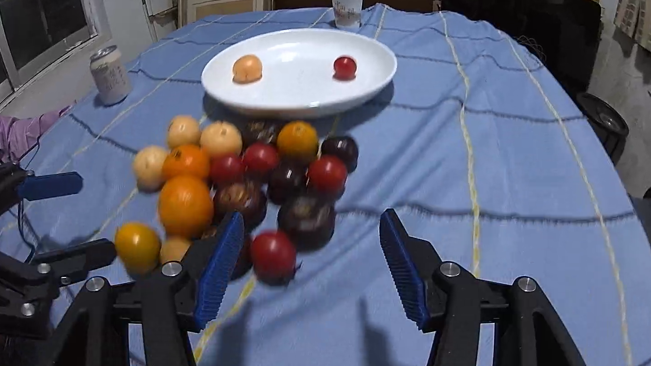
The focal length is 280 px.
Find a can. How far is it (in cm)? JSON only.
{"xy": [105, 64], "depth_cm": 34.1}
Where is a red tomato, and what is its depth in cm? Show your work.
Location: (327, 173)
Edges: (308, 170), (345, 178)
Size in the image = √((345 − 308)² + (178 − 170)²) = 38 px
Physical size ≈ 3.0 cm
Depth = focal length × physical size ÷ size in the image = 280 × 3.0 ÷ 38 = 22.1 cm
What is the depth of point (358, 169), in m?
0.24
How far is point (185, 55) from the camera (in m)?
0.51
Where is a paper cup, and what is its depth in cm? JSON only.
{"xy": [347, 1], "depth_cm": 52.1}
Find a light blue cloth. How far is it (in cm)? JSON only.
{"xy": [329, 349], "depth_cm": 12.7}
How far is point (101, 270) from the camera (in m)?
0.16
